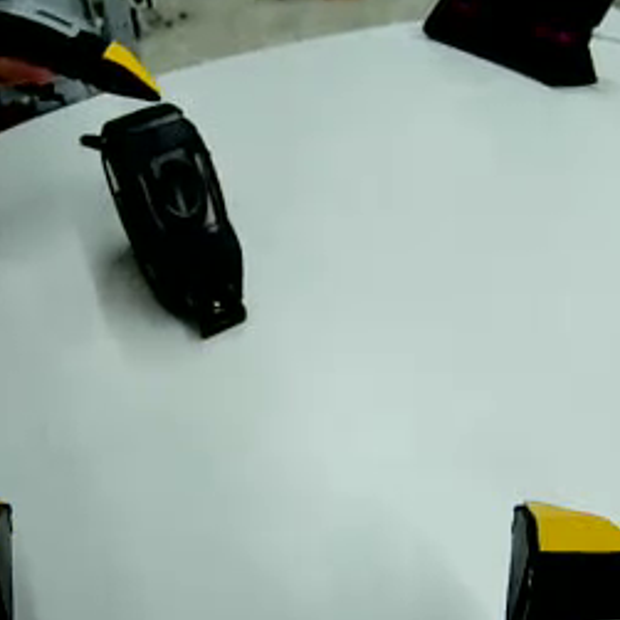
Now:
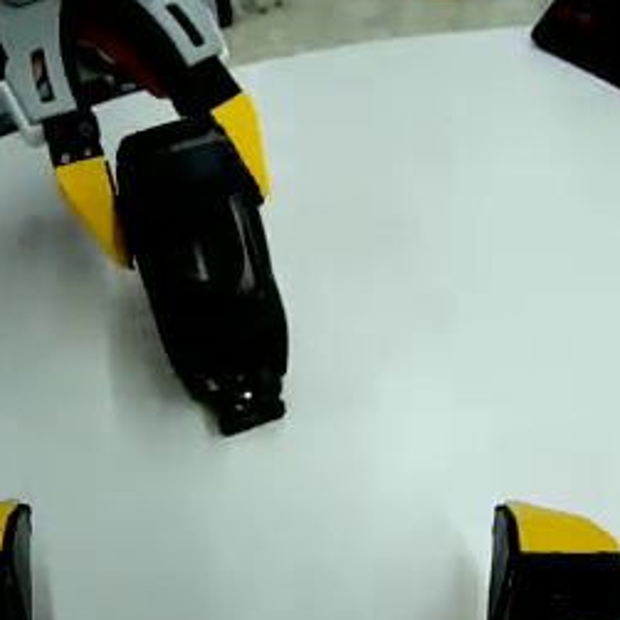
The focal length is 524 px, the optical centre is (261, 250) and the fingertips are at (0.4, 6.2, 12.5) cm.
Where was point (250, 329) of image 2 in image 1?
[217, 254]
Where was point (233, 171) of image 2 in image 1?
[195, 138]
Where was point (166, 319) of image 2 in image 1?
[152, 254]
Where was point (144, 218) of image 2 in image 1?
[129, 178]
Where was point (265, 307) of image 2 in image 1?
[227, 237]
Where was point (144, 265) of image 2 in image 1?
[126, 217]
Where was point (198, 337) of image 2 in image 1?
[178, 262]
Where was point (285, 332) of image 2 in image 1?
[241, 261]
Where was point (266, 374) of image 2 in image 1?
[232, 287]
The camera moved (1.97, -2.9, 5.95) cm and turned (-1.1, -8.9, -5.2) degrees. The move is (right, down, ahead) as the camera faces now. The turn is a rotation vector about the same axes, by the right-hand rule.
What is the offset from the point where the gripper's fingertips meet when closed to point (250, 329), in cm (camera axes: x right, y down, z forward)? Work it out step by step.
Match in image 1: (217, 254)
Lens distortion: small
Corrected for the turn = (217, 254) rotated by (1.1, 8.9, 5.2) degrees = (299, 244)
Shift in y = 244 - 329 = -85 px
Pixels from centre = 244 - 250 = -6 px
Depth = (focal length * move down - pixels from centre * move ahead) / shift = (524 * (-2.9) - (-6) * 5.95) / (-85) = (-1519.6 - (-35.7)) / (-85) = -1483.9 / (-85) = 17.5 cm
Right of the camera = (x - centre x) * depth / focal length = (250 - 261) * 17.5 / 524 = -0.4 cm
Down from the camera = (y - centre y) * depth / focal length = (329 - 250) * 17.5 / 524 = 2.6 cm
From the fingertips = (right, down, depth) - fingertips = (-0.4, 2.6, 17.5) - (0.4, 6.2, 12.5) = (-0.8, -3.6, 5.0) cm
Would closing now pinch that exact spot? no
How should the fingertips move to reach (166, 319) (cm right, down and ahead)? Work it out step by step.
Match in image 1: (152, 254)
Lens distortion: small
Corrected for the turn = (152, 254) rotated by (1.1, 8.9, 5.2) degrees = (235, 238)
Shift in y = 238 - 319 = -81 px
Pixels from centre = 238 - 250 = -12 px
Depth = (focal length * move down - pixels from centre * move ahead) / shift = (524 * (-2.9) - (-12) * 5.95) / (-81) = (-1519.6 - (-71.4)) / (-81) = -1448.2 / (-81) = 17.9 cm
Right of the camera = (x - centre x) * depth / focal length = (166 - 261) * 17.9 / 524 = -3.2 cm
Down from the camera = (y - centre y) * depth / focal length = (319 - 250) * 17.9 / 524 = 2.4 cm
From the fingertips = (right, down, depth) - fingertips = (-3.2, 2.4, 17.9) - (0.4, 6.2, 12.5) = (-3.6, -3.8, 5.4) cm
Would closing now pinch that exact spot? no
